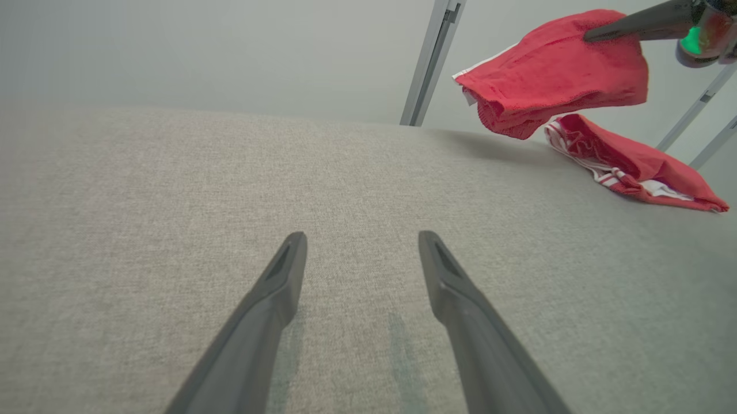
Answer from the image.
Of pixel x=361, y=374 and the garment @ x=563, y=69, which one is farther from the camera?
garment @ x=563, y=69

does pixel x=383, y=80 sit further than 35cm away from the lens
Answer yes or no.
yes

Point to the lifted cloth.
x=634, y=167

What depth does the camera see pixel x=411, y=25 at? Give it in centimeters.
56.0

